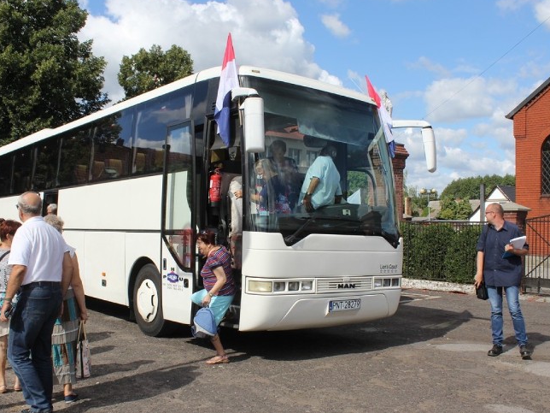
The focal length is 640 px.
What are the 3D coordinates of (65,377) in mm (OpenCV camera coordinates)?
(-1990, 1621, 5998)

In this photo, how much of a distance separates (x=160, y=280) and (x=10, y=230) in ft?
9.96

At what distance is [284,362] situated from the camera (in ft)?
25.9

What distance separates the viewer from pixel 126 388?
21.5 ft

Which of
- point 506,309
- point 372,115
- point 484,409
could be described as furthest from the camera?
point 506,309

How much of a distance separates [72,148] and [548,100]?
18.5 meters

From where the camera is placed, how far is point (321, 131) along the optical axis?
27.2ft

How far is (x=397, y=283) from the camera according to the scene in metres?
8.76

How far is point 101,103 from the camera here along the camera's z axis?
25.8 meters

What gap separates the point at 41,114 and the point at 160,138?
1612 cm

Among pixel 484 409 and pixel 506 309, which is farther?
pixel 506 309

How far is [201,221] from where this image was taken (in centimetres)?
828

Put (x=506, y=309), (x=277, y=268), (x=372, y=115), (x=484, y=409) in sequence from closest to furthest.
(x=484, y=409), (x=277, y=268), (x=372, y=115), (x=506, y=309)

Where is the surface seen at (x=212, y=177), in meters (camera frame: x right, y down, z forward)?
(-0.81, -0.37, 8.20)

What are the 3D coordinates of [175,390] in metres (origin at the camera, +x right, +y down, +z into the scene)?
(-1.02, 1.88, 6.48)

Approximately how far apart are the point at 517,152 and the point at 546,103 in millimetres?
2087

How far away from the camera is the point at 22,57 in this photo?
2288 cm

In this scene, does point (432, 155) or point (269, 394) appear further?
point (432, 155)

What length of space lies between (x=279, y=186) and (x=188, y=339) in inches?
123

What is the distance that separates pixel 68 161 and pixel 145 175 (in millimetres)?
3480

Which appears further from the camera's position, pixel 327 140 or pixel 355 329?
pixel 355 329

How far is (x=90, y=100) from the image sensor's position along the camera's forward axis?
25.3 m

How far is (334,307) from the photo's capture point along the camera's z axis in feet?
26.3
